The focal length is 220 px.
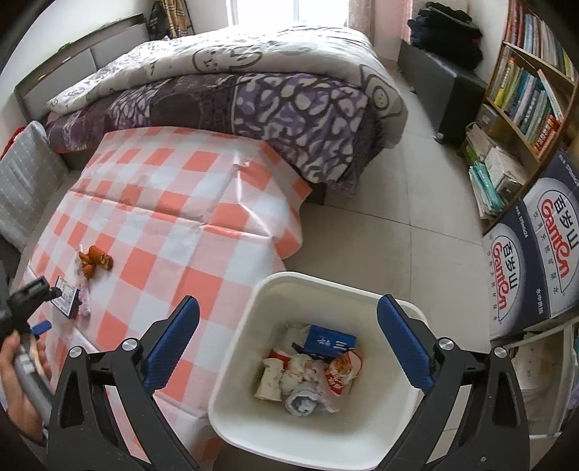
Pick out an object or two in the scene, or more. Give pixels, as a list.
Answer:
- white bin (311, 446)

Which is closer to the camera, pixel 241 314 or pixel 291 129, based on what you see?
pixel 241 314

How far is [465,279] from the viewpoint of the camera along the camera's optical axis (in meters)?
0.522

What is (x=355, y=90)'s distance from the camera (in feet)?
1.260

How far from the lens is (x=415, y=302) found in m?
0.503

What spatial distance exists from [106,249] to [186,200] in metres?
0.178

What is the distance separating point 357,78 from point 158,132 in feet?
1.627

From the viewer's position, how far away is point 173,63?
1.417 feet

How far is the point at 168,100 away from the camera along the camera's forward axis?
1.429 ft

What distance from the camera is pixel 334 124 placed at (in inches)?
15.21

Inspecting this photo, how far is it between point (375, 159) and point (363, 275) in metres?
0.483

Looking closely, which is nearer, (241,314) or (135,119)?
(241,314)

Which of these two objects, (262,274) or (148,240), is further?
(148,240)

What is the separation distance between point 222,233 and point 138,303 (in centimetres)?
16.1

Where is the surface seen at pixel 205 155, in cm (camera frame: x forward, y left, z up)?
(39.5, 16.5, 15.8)

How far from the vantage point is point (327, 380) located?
378mm

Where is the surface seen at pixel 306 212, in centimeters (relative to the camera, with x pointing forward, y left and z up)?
(65.6, -4.9, 7.3)

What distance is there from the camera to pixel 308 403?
0.321 m
